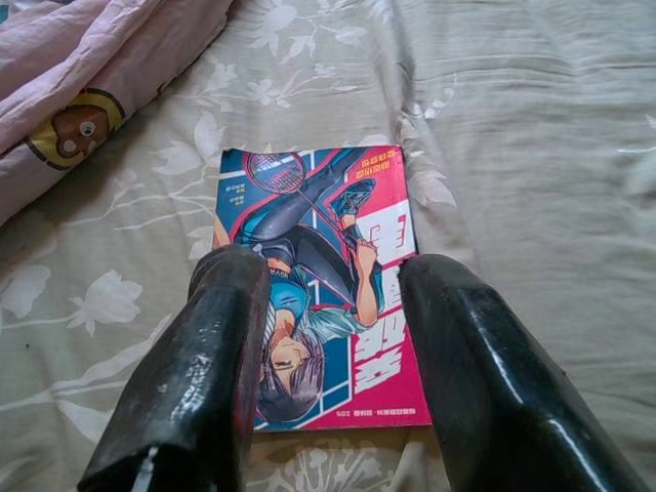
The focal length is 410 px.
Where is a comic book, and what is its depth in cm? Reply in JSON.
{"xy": [324, 214], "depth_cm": 27.0}
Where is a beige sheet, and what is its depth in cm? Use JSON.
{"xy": [518, 105], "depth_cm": 32.0}
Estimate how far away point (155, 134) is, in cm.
30.9
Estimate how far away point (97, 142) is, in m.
0.293
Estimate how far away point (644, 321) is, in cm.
24.4
